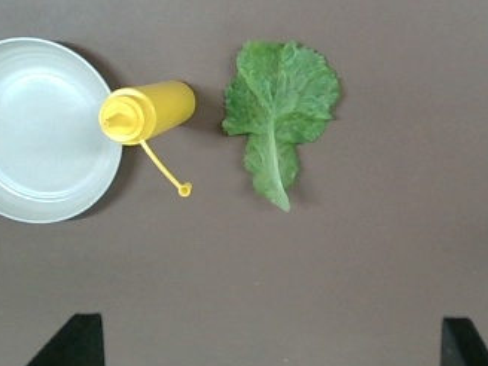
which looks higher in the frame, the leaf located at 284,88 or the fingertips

The leaf located at 284,88

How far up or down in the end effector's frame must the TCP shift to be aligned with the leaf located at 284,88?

Up: 1.7 inches

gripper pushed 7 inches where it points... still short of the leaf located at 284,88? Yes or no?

Yes

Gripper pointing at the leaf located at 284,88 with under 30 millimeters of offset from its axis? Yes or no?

No

